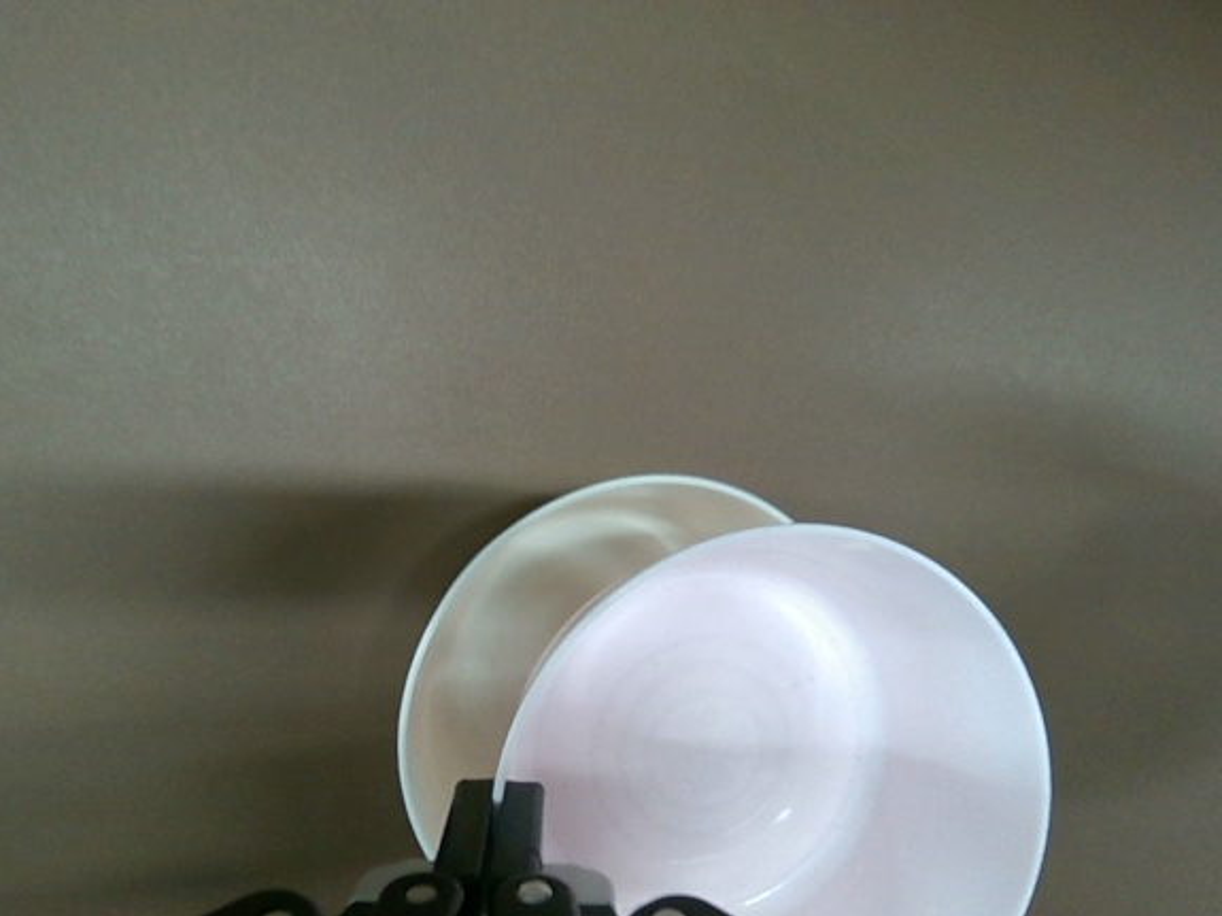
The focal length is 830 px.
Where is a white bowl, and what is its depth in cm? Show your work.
Position in the image: (500, 630)
Opposite edges: (398, 758), (693, 479)
Size in the image = √((693 − 398)² + (758 − 479)²) = 406 px
True size ≈ 11.0 cm
Distance from the camera = focal length × true size ÷ size in the image = 830 × 11.0 ÷ 406 = 22.5 cm
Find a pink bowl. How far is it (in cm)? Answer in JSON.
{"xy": [787, 742], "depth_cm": 19.7}
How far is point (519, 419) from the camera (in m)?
0.225
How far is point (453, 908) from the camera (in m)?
0.115
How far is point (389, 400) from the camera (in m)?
0.215
